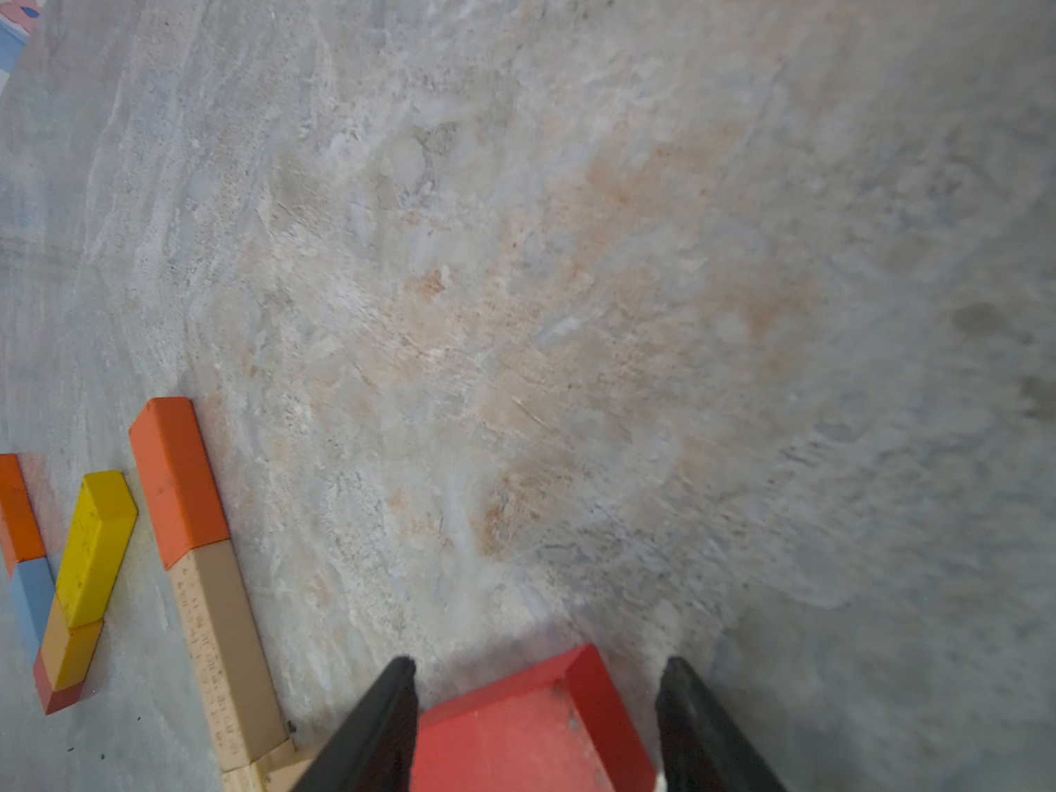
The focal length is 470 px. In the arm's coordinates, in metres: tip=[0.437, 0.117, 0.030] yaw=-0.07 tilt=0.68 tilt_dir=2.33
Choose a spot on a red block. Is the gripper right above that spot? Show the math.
Red block: at (532, 758)
Where the gripper would land: (552, 677)
Error right in the picture ≈ -0.005 m
Error up in the picture ≈ -0.018 m
Picture right, in the arm's axes = (cos(yaw), sin(yaw)) = (cos(-0.07), sin(-0.07)) = (0.998, -0.070)
Picture up, in the arm's axes = (-sin(yaw), cos(yaw)) = (0.070, 0.998)
Move = error right * picture right + error up * picture up = -0.005 * (0.998, -0.070) + (-0.018) * (0.070, 0.998) = (-0.006, -0.018) m
Target = tip + move = (0.437, 0.117) + (-0.006, -0.018) = (0.431, 0.099) m
Distance to move = sqrt((-0.006)^2 + (-0.018)^2) = 0.019 m
Lined up (within 0.02 m)? 0.019 < 0.02, so yes
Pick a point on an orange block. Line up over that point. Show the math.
Orange block: at (170, 457)
Where the gripper would land: (552, 677)
Error right in the picture ≈ -0.172 m
Error up in the picture ≈ 0.032 m
Picture right, in the arm's axes = (cos(yaw), sin(yaw)) = (cos(-0.07), sin(-0.07)) = (0.998, -0.070)
Picture up, in the arm's axes = (-sin(yaw), cos(yaw)) = (0.070, 0.998)
Move = error right * picture right + error up * picture up = -0.172 * (0.998, -0.070) + 0.032 * (0.070, 0.998) = (-0.169, 0.044) m
Target = tip + move = (0.437, 0.117) + (-0.169, 0.044) = (0.268, 0.161) m
Distance to move = sqrt((-0.169)^2 + 0.044^2) = 0.175 m
Lined up already (within 0.02 m)? 0.175 >= 0.02, so no
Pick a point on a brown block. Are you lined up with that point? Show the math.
Brown block: at (239, 701)
Where the gripper would land: (552, 677)
Error right in the picture ≈ -0.130 m
Error up in the picture ≈ -0.047 m
Picture right, in the arm's axes = (cos(yaw), sin(yaw)) = (cos(-0.07), sin(-0.07)) = (0.998, -0.070)
Picture up, in the arm's axes = (-sin(yaw), cos(yaw)) = (0.070, 0.998)
Move = error right * picture right + error up * picture up = -0.130 * (0.998, -0.070) + (-0.047) * (0.070, 0.998) = (-0.133, -0.038) m
Target = tip + move = (0.437, 0.117) + (-0.133, -0.038) = (0.304, 0.079) m
Distance to move = sqrt((-0.133)^2 + (-0.038)^2) = 0.138 m
Lined up (within 0.02 m)? 0.138 >= 0.02, so no
